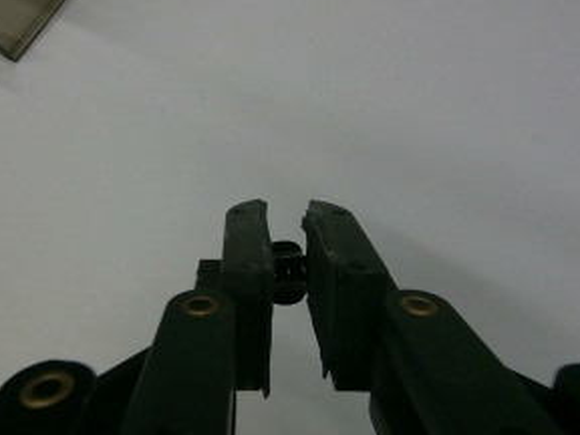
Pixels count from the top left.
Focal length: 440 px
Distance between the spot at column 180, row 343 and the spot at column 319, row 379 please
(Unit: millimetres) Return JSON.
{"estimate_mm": 100}
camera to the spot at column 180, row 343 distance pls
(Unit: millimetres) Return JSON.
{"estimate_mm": 58}
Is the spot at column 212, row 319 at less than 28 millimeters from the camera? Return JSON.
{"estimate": false}
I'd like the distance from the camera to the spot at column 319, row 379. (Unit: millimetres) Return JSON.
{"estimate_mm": 148}
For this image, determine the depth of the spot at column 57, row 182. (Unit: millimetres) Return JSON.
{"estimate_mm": 180}
